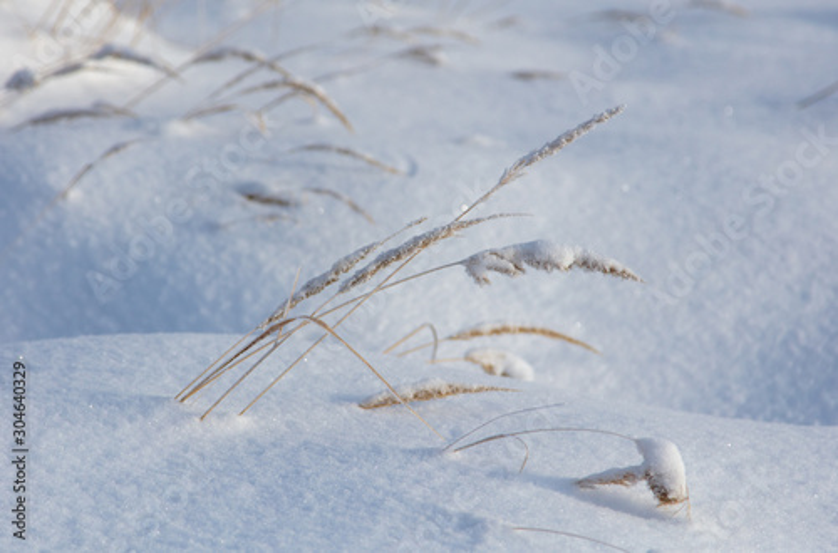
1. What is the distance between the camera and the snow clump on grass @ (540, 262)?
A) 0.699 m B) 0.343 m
A)
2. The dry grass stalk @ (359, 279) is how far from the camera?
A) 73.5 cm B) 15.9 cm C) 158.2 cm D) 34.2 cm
A)
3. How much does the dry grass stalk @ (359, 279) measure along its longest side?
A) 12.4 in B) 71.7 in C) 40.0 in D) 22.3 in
A)
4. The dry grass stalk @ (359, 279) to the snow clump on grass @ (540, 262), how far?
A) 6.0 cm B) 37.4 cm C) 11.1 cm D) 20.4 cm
C)
